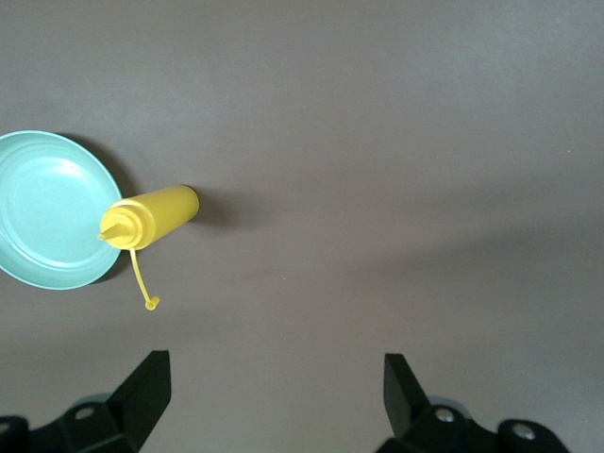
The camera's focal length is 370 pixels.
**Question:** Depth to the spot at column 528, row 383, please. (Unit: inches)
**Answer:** 20.0

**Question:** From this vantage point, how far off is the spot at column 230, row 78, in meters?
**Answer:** 0.424

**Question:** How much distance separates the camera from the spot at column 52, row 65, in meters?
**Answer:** 0.427

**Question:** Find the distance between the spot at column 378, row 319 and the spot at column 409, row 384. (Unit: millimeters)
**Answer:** 382

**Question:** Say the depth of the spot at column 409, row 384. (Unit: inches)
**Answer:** 4.8

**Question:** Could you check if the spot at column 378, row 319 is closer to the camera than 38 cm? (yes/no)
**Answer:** no

